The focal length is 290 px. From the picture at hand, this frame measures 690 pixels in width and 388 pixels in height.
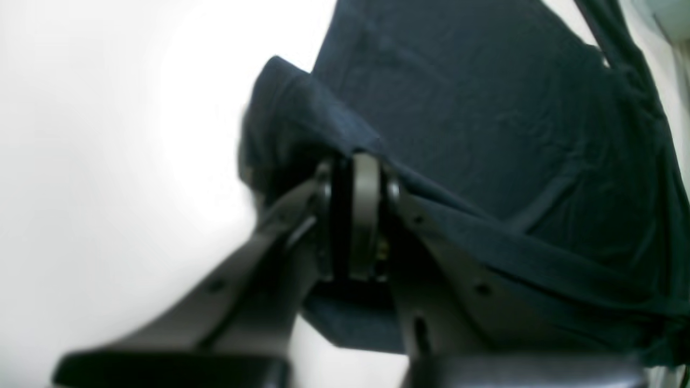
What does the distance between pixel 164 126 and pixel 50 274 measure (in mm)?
78

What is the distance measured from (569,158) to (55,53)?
1.260ft

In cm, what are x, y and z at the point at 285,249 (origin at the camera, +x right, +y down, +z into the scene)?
(-1.7, 1.4, 7.6)

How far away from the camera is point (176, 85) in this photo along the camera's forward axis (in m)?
0.146

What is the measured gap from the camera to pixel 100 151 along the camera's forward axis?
0.427ft

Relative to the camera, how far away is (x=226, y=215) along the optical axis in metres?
0.149

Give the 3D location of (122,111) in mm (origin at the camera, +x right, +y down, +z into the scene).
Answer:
(-107, -40, 135)

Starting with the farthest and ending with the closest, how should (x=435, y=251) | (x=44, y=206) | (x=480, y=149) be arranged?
(x=480, y=149)
(x=44, y=206)
(x=435, y=251)

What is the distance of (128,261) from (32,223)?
38 mm

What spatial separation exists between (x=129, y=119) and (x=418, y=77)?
179mm

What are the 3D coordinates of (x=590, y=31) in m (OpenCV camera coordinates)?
(0.308, -0.213, 0.371)

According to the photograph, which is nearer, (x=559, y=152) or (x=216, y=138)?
(x=216, y=138)

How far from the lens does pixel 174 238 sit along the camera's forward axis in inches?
5.44

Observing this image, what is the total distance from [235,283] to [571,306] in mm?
300

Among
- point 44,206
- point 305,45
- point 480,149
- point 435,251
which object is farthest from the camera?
point 480,149

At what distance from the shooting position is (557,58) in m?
0.303

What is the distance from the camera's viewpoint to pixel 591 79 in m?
0.335

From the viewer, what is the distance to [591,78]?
33.5cm

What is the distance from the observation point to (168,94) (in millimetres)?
144

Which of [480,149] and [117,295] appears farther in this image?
[480,149]

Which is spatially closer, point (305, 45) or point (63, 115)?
point (63, 115)

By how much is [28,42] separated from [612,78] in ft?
1.770

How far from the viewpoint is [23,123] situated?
120 millimetres
